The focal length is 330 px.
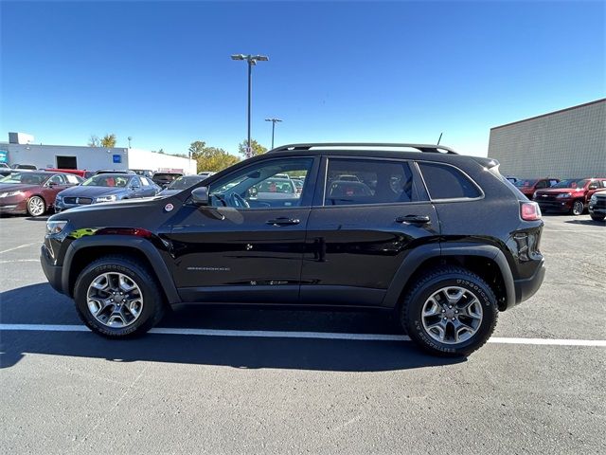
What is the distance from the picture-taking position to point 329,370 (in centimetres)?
273

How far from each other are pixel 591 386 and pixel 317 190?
8.75 feet

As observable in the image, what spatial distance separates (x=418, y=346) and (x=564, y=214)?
16791mm

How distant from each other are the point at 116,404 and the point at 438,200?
117 inches

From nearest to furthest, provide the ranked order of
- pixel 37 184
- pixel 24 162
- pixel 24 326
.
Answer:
pixel 24 326 < pixel 37 184 < pixel 24 162

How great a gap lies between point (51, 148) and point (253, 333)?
50.8 metres

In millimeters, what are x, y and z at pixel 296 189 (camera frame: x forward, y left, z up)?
(3074, 58, 361)

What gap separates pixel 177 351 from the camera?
9.78ft

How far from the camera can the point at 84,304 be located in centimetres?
308

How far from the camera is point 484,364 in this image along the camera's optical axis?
285 centimetres

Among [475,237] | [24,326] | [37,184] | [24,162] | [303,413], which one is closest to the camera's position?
[303,413]

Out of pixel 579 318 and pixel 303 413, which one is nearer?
pixel 303 413

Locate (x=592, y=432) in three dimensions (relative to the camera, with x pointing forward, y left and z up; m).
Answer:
(2.08, -1.84, -1.31)

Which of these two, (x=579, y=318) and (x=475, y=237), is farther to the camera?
(x=579, y=318)

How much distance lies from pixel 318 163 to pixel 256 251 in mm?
992

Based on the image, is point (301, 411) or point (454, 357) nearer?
point (301, 411)

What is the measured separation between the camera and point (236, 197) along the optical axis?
10.5 feet

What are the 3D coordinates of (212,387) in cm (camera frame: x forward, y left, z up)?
(249, 69, -122)

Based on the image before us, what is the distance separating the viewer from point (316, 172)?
3.02 metres

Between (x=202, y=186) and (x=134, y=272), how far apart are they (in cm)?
101

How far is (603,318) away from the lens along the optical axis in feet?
12.3

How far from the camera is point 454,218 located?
2826mm

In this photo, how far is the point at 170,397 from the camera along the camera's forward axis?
2.38 m
